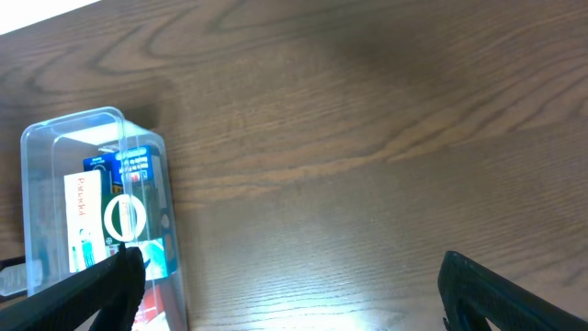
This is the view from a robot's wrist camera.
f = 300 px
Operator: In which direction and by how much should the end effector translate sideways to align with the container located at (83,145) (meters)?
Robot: Maybe 0.286 meters left.
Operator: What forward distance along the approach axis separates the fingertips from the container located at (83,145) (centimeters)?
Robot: 30.4 centimeters from the fingertips.
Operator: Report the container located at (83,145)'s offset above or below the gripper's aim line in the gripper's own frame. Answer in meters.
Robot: It's 0.073 meters down in the gripper's frame.
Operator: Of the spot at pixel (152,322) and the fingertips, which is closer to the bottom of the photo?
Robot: The spot at pixel (152,322) is closer to the bottom edge than the fingertips.
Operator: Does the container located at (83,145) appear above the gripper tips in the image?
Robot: Yes.
